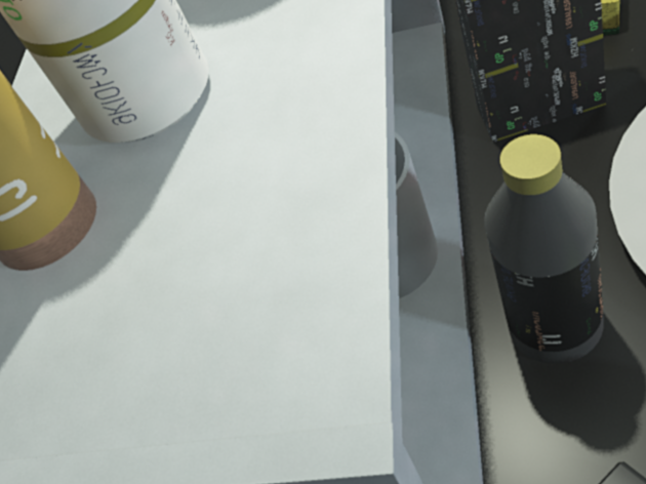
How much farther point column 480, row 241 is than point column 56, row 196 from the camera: 26.9 cm.
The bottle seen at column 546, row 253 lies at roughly 45.2 cm from the camera.
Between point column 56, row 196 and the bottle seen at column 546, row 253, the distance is 25.2 cm.
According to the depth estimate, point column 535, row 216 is 44.4 cm from the camera.
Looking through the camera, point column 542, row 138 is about 44.0 cm away.
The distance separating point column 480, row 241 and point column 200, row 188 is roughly 30.3 cm.
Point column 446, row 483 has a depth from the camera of 49.5 cm.
